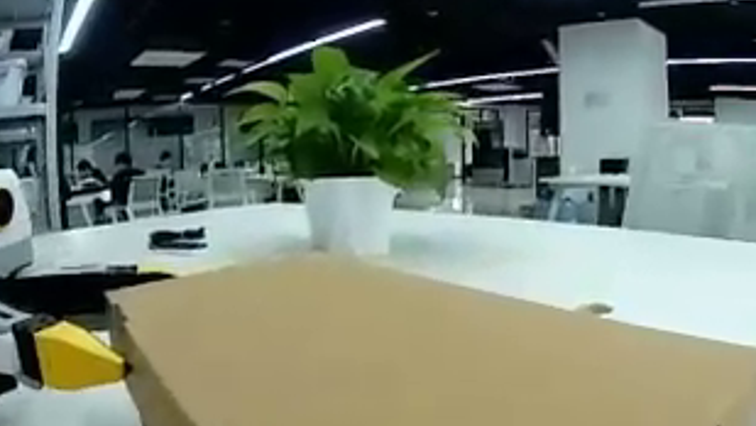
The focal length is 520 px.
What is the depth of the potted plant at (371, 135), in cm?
82.7
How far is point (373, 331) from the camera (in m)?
0.195
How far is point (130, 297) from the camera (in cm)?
24.7
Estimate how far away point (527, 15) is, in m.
4.823
